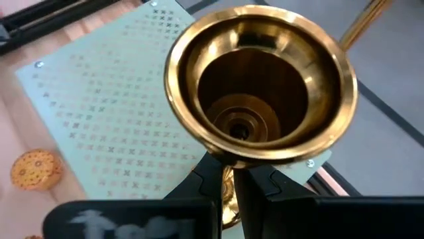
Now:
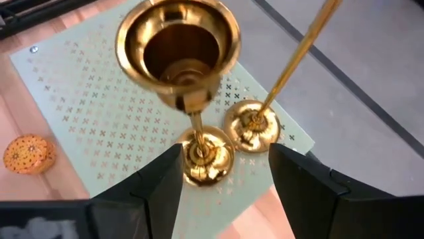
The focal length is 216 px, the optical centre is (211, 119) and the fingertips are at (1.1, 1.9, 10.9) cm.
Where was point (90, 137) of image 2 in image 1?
[98, 153]
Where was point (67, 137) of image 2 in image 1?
[74, 153]
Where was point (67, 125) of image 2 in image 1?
[74, 141]
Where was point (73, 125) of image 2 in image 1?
[80, 141]
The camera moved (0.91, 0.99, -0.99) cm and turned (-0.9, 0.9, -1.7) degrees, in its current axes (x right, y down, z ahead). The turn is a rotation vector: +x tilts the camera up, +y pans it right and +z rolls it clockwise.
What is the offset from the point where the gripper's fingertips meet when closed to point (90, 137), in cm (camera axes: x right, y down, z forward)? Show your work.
In image 1: (98, 153)
Lens distortion: small
With the camera's turn undone = (98, 153) rotated by (0.9, -0.9, 1.7) degrees = (93, 146)
Disparity in y = 146 − 137 = 9 px, too small to triangulate
Depth ≈ 23.9 cm
Right of the camera = (x − centre x) × depth / focal length = (90 − 211) × 23.9 / 216 = -13.4 cm
Down from the camera = (y − centre y) × depth / focal length = (137 − 119) × 23.9 / 216 = 2.0 cm
From the fingertips = (right, down, depth) − fingertips = (-13.4, 2.0, 23.9) − (1.1, 1.9, 10.9) = (-14.5, 0.1, 13.0) cm
If I closed now, would that point be between the fingertips? no
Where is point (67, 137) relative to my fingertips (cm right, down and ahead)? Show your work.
In image 1: (74, 153)
Lens distortion: small
With the camera's turn undone = (74, 153) rotated by (0.9, -0.9, 1.7) degrees = (69, 146)
Disparity in y = 146 − 137 = 9 px, too small to triangulate
Depth ≈ 23.6 cm
Right of the camera ≈ -16.0 cm
Down from the camera ≈ 2.0 cm
From the fingertips = (right, down, depth) − fingertips = (-16.0, 2.0, 23.6) − (1.1, 1.9, 10.9) = (-17.1, 0.1, 12.7) cm
If I closed now, would that point be between the fingertips? no
